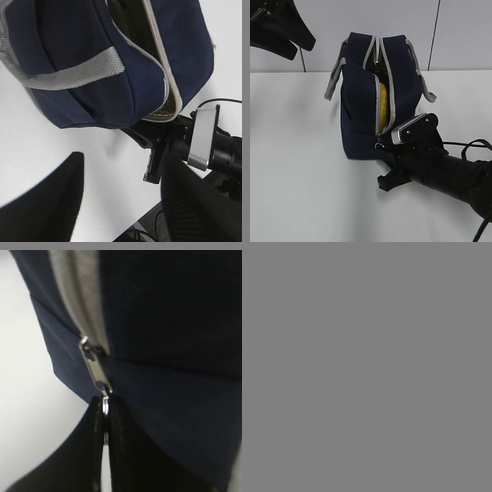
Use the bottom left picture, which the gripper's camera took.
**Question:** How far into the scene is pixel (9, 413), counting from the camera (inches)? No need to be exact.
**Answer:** 7 inches.

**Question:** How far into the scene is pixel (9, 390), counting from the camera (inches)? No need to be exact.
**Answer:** 8 inches.

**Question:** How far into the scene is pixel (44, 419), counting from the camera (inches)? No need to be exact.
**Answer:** 7 inches.

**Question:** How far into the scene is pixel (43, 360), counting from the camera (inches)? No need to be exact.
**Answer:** 9 inches.

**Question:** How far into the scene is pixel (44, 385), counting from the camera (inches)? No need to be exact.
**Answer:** 8 inches.

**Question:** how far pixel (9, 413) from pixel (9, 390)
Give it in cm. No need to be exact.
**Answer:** 2 centimetres.

